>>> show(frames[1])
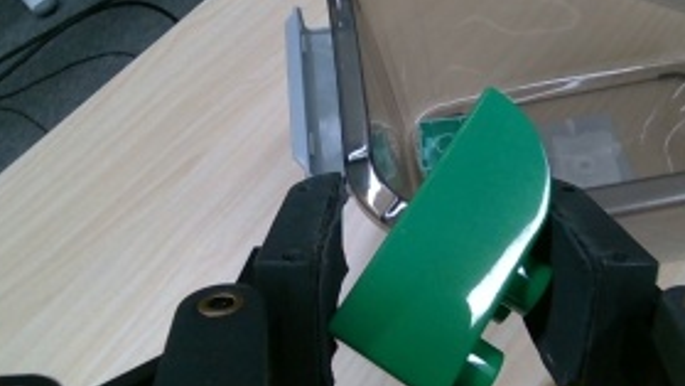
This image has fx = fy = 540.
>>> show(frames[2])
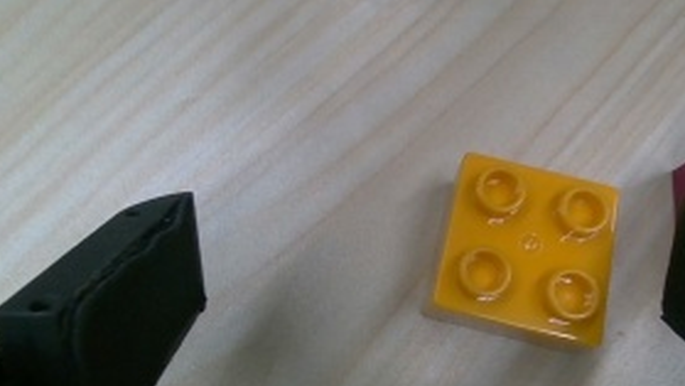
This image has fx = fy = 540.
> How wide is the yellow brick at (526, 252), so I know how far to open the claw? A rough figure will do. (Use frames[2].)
32 mm.
